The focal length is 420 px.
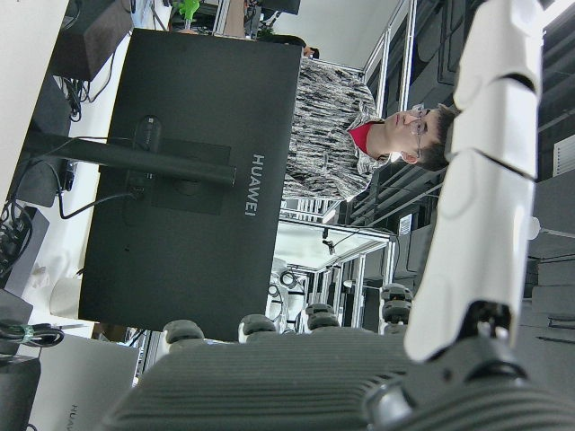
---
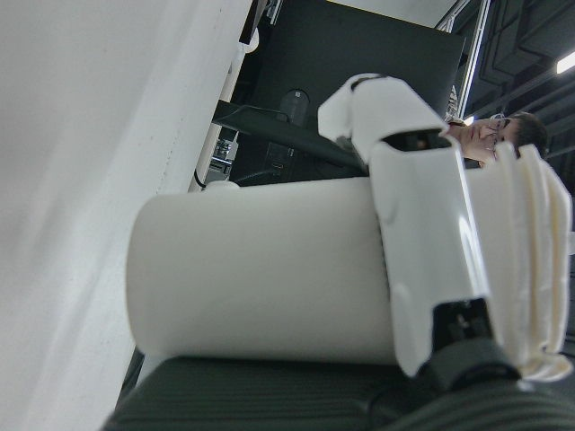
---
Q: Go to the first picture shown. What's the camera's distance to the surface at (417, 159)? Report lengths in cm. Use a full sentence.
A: The distance from the camera to the surface at (417, 159) is 141.8 cm.
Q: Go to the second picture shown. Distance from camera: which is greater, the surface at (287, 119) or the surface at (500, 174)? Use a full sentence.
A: Of the pair the surface at (287, 119) and the surface at (500, 174), the one farther out is the surface at (287, 119).
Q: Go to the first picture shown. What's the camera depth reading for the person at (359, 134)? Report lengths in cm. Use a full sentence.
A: The distance between the lens and the person at (359, 134) is 150.6 cm.
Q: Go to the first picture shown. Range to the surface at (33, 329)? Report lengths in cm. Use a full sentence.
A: The surface at (33, 329) appears at a camera distance of 60.7 cm.
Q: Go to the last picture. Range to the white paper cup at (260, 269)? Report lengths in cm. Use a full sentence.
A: Seen from the camera, the white paper cup at (260, 269) lies at a depth of 13.9 cm.
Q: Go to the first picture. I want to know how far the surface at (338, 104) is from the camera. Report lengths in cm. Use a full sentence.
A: The photo places the surface at (338, 104) at a depth of 151.1 cm.
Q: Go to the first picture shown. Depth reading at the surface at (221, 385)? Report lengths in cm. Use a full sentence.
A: The surface at (221, 385) sits 10.8 cm from the camera.
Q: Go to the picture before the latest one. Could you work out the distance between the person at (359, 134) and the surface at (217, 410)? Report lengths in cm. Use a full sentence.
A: The estimated distance from the surface at (217, 410) to the person at (359, 134) is 147.3 cm.
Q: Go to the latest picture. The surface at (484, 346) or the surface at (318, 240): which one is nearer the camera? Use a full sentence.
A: The surface at (484, 346) and the surface at (318, 240) differ in depth, and the closer of them is the surface at (484, 346).
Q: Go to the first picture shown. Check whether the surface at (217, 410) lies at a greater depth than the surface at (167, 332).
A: no
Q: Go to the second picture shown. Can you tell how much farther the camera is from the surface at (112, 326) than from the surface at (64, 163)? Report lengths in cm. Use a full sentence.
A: The surface at (112, 326) is farther from the camera than the surface at (64, 163) by 15.5 cm.
